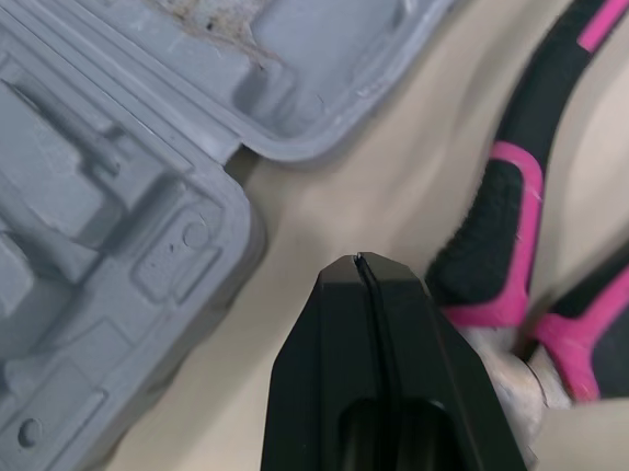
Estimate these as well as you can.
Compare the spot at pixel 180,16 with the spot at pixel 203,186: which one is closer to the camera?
the spot at pixel 203,186
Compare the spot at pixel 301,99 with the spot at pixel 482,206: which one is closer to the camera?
the spot at pixel 482,206
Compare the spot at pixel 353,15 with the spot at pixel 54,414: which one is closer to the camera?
the spot at pixel 54,414
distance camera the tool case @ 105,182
roughly 0.128 m
